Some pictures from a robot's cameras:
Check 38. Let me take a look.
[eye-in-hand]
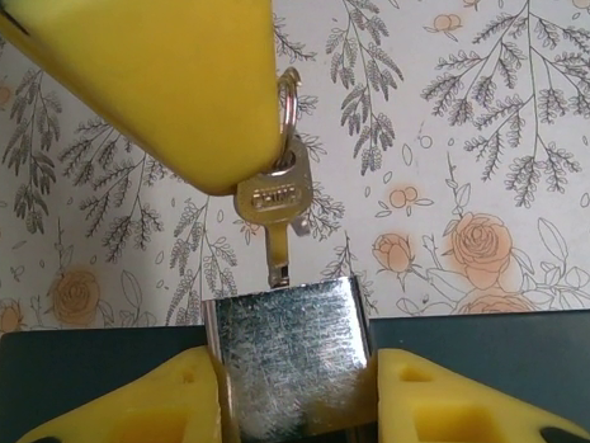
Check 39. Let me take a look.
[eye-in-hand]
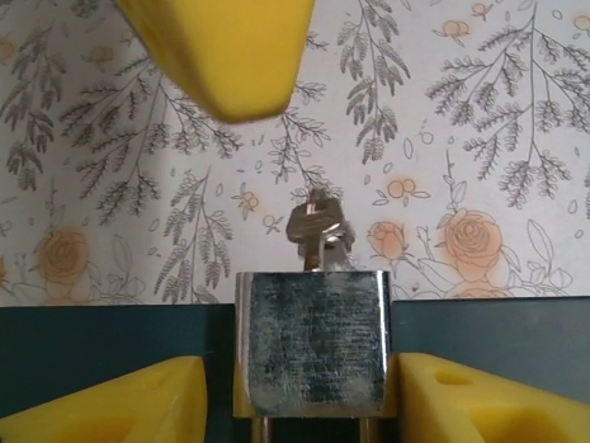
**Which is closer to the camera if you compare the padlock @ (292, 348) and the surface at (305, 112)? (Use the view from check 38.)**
The padlock @ (292, 348).

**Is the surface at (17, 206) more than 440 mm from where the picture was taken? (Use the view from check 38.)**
No.

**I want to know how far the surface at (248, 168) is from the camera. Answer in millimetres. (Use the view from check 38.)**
78 mm.

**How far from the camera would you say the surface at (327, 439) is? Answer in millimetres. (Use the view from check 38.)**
88 mm.

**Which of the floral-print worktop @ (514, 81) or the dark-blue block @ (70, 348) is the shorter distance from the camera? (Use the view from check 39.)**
The dark-blue block.

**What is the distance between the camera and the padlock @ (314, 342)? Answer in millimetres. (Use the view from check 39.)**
88 mm.

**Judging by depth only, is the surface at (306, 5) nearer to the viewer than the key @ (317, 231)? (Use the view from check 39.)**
Yes.

